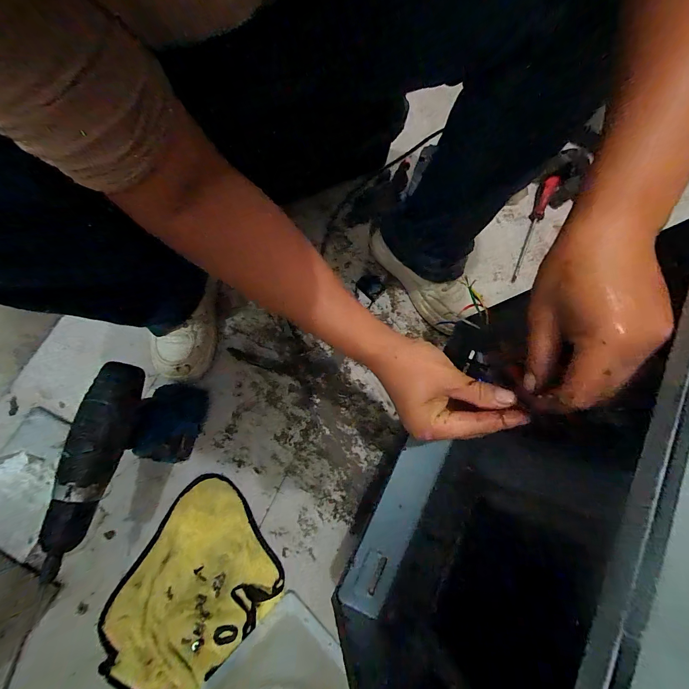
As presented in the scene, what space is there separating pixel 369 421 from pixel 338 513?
0.512ft

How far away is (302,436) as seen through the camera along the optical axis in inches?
21.78

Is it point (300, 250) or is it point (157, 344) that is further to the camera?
point (157, 344)

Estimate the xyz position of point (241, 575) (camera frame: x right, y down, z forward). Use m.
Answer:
(-0.161, 0.360, 0.503)

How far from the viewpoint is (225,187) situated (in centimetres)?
25.0

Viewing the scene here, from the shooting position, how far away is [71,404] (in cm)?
54.8

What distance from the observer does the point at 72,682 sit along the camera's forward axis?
49.8cm

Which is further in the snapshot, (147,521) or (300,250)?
(147,521)

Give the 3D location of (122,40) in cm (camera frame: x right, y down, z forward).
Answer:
(-13.0, -17.9, 19.0)

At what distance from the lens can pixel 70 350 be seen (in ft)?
1.94

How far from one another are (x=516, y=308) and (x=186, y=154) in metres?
0.30

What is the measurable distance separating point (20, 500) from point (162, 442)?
0.917ft

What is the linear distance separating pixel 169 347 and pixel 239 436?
0.19 m

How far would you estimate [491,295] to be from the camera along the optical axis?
0.62m

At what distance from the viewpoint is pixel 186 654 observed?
1.572 feet

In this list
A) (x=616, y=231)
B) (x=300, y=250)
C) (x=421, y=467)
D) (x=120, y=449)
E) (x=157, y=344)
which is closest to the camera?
(x=616, y=231)

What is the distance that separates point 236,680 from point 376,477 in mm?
332

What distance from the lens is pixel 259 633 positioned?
47.7 cm

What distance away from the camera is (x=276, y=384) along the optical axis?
1.866 feet

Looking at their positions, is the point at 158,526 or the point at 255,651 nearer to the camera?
the point at 255,651

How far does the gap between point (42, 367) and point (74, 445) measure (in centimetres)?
34.3

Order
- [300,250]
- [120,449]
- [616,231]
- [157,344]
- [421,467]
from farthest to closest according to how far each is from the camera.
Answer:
[157,344], [421,467], [120,449], [300,250], [616,231]

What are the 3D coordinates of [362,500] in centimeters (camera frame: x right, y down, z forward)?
(3.1, 25.8, 53.4)
